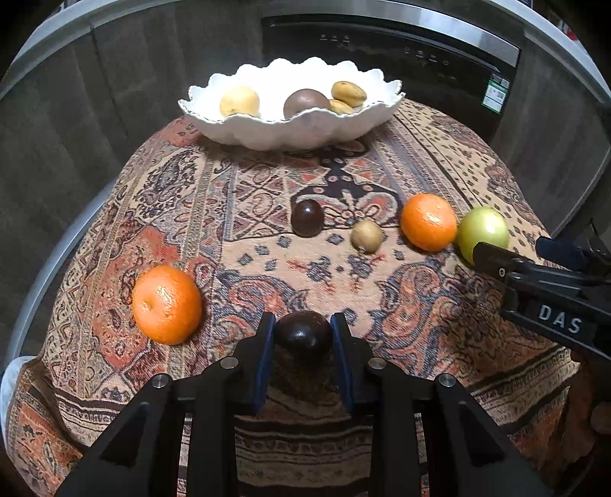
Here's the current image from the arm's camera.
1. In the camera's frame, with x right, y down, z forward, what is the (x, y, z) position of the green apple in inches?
(5.3, -1.1, 5.4)
